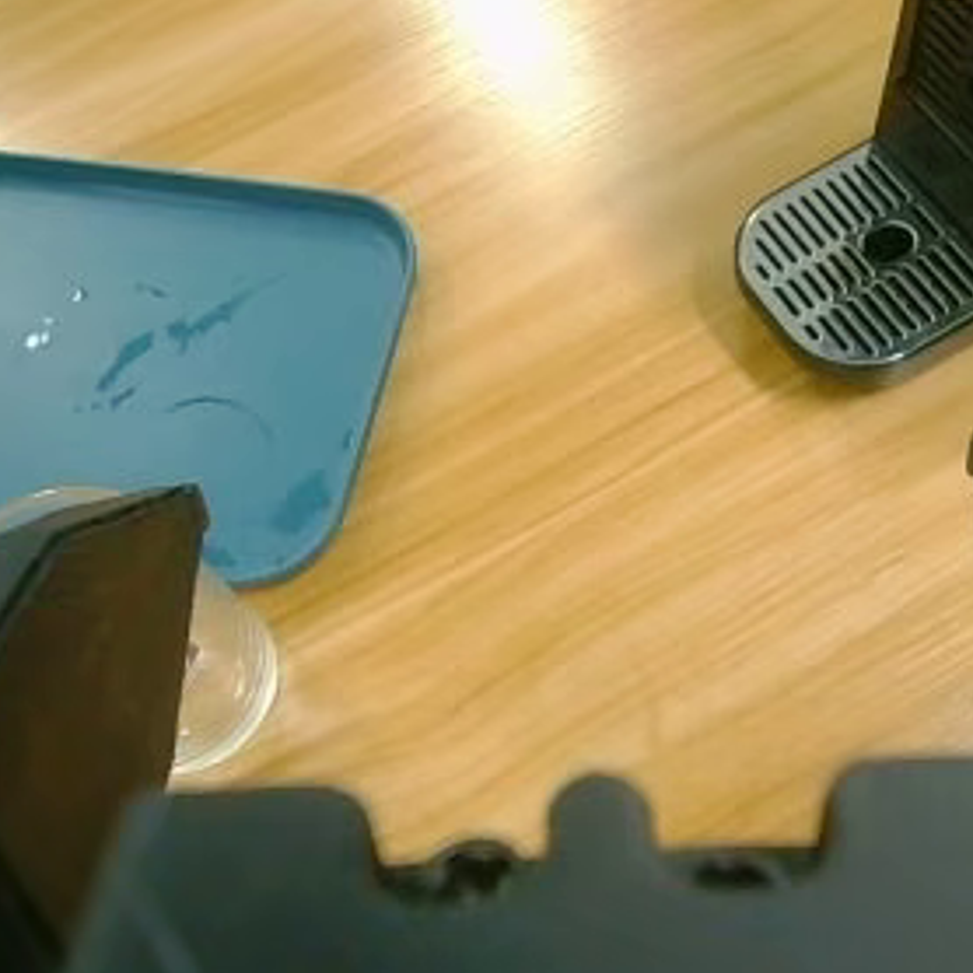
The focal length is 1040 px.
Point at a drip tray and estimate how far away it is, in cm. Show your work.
Pixel: (859, 271)
Edges: (786, 190), (935, 353)
Span in pixels = sqrt((935 - 786)**2 + (353 - 190)**2) = 221 px
Physical span ~ 8.4 cm
Distance = focal length * physical span / span in pixels = 1040 * 8.4 / 221 = 39.5 cm
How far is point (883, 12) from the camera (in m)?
0.445
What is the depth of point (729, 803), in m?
0.331
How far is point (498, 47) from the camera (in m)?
0.455
